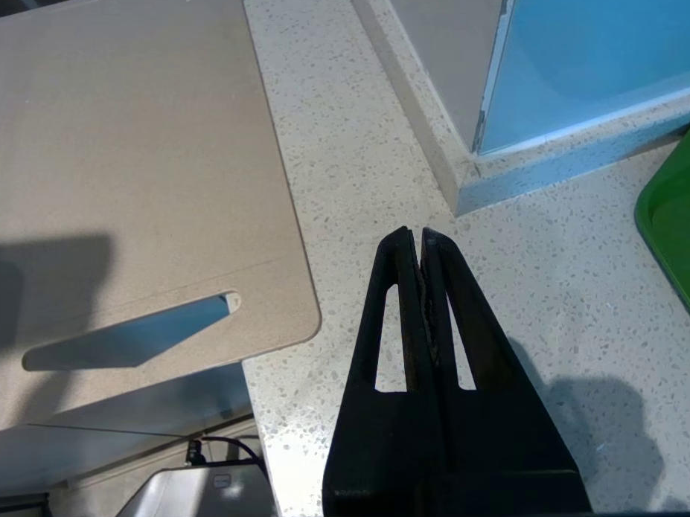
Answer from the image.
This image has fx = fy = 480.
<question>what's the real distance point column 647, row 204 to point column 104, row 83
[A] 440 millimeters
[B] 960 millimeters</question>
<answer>[A]</answer>
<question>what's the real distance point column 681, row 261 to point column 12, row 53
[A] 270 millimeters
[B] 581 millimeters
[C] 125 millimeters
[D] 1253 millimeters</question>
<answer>[B]</answer>
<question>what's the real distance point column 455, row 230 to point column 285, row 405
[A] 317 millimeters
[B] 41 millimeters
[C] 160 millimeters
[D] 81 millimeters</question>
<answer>[C]</answer>
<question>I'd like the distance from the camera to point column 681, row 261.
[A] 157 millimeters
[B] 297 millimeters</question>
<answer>[B]</answer>
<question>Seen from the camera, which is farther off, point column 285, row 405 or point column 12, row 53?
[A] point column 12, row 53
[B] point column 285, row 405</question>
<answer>[A]</answer>
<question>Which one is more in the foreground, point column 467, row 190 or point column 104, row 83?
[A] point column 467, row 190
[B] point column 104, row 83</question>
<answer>[A]</answer>
